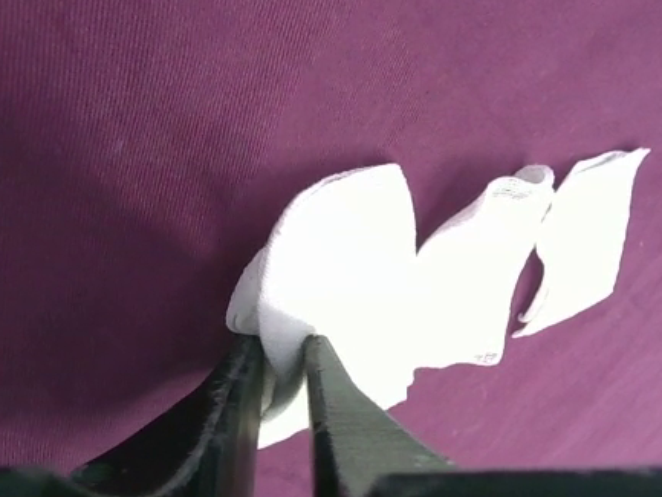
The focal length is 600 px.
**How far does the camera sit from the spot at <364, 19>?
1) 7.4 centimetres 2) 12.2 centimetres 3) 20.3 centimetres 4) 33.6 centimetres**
2

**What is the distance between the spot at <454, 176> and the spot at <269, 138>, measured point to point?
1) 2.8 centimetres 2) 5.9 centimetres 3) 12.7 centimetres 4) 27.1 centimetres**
2

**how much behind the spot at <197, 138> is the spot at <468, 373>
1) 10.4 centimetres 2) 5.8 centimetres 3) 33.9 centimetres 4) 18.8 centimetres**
1

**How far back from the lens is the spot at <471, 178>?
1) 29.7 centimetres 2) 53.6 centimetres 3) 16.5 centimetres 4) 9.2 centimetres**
3

